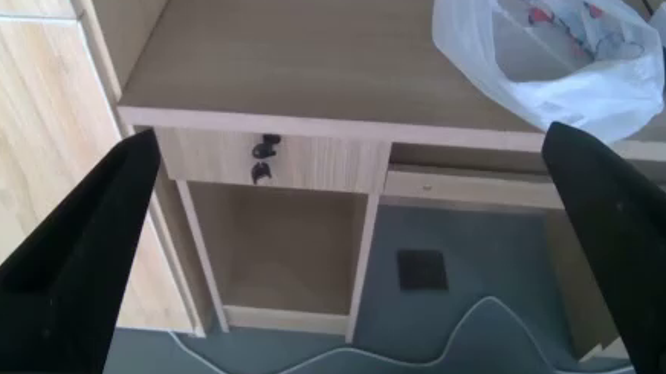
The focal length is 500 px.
<question>If you stretched a string from point (617,113) straight to point (162,367), how long would it be? Measure in meters. Just the number.</question>
<answer>0.809</answer>
<question>If you stretched a string from point (455,63) straight to point (484,258), how long would it be? Measure in meters. Just the number.</question>
<answer>0.648</answer>
<question>If you stretched a string from point (34,25) straight to point (38,141), how long would it be? Measure in meters. Just the number.</question>
<answer>0.151</answer>
<question>Estimate the distance from the camera to point (484,258). Measure in meters. Just the number.</question>
<answer>1.071</answer>
<question>Camera-wise, point (562,312) or point (455,63), which is closer?</question>
<answer>point (455,63)</answer>
